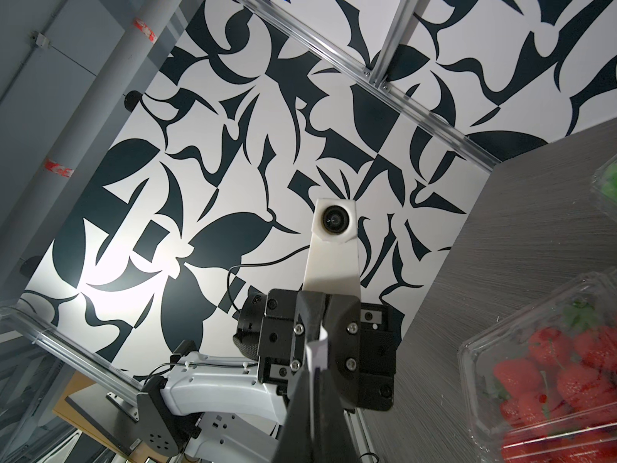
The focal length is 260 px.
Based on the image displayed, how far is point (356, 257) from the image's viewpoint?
0.20 m

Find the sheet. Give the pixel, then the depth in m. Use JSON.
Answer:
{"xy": [317, 348], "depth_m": 0.095}

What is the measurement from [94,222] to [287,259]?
52.2cm

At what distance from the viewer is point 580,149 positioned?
44.9cm

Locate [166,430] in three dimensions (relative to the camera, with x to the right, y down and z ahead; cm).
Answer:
(-18.8, 24.7, 34.8)

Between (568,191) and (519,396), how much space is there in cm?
35.2

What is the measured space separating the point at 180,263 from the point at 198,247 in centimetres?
6.2

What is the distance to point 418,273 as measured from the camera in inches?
28.96

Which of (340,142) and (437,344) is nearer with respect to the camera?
(437,344)

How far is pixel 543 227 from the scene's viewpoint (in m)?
0.43

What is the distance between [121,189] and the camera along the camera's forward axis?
717 mm

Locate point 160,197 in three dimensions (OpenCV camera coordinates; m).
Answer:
(-0.400, -0.085, 0.718)

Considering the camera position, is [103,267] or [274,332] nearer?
[274,332]

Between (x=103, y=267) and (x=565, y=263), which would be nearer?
(x=565, y=263)

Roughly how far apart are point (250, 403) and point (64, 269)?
70.9cm

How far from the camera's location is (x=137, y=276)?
27.95 inches

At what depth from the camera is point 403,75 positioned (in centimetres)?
66.3

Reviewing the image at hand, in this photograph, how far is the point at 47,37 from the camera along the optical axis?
2.08 m
